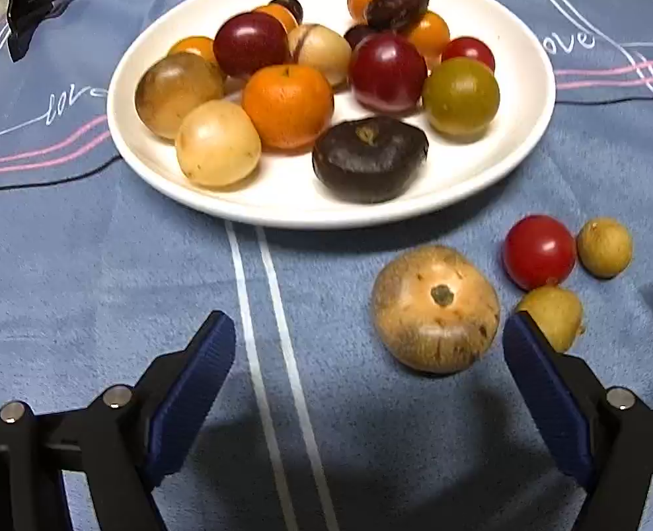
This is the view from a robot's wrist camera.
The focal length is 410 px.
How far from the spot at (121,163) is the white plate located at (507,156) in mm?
193 millimetres

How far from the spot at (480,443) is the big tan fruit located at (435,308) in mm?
53 millimetres

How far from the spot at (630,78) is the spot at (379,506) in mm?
314 millimetres

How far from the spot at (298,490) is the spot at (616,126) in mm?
258 millimetres

